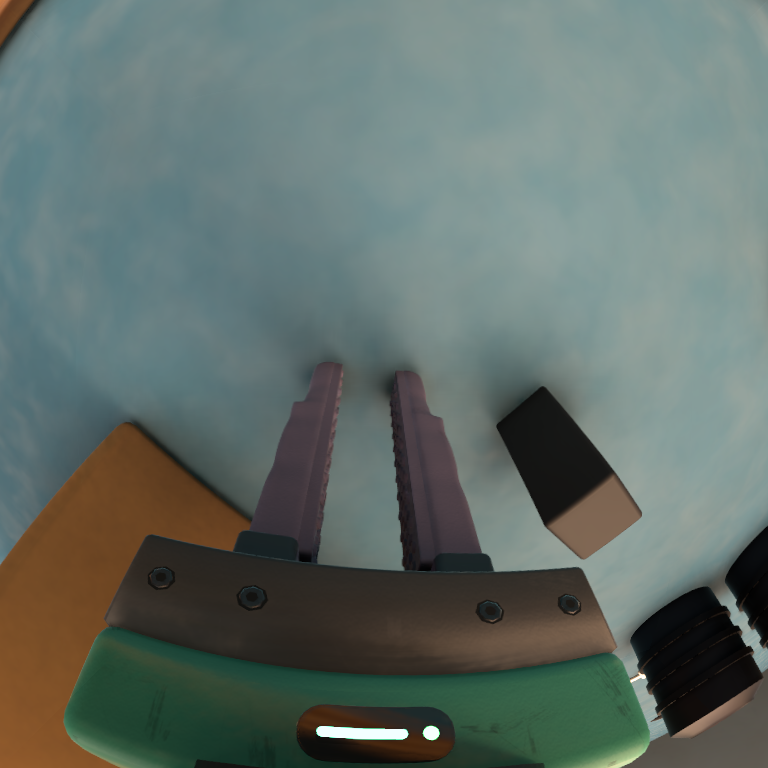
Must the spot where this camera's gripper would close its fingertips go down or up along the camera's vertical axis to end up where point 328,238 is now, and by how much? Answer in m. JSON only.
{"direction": "up", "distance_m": 0.056}

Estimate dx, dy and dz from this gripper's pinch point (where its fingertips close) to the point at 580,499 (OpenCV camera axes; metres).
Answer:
(0.071, 0.038, -0.055)

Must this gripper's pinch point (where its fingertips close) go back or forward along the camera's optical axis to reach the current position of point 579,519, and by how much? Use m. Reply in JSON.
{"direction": "back", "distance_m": 0.052}

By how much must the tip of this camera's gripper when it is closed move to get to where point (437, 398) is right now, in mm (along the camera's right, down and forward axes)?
(31, 6, 4)

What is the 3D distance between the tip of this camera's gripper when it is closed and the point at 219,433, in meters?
0.077

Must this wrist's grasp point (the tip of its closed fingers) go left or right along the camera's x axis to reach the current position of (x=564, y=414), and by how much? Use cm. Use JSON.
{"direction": "right", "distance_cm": 8.0}

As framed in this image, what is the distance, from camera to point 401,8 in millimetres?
101

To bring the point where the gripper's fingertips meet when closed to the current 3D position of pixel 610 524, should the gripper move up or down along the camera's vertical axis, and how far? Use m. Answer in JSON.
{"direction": "down", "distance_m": 0.051}

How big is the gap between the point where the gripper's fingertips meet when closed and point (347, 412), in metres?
0.016

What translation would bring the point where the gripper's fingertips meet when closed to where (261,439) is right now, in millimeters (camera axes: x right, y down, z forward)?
(-51, 26, 11)

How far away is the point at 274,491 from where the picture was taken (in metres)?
0.087

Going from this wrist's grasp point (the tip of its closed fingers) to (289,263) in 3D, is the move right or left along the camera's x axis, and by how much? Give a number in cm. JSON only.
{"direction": "left", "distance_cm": 3.0}

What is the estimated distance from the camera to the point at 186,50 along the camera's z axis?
10.3 centimetres

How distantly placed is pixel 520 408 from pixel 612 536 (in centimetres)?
7.1

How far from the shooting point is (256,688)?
37 millimetres

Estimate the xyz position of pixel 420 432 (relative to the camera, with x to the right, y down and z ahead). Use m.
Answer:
(0.011, 0.015, 0.120)

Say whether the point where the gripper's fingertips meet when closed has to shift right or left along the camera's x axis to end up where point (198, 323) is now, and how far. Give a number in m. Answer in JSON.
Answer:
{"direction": "left", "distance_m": 0.072}

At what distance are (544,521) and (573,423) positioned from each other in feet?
0.136

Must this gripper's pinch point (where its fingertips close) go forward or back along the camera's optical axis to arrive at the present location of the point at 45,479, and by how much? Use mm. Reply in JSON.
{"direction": "forward", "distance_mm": 24}

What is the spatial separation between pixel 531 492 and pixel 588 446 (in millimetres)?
27
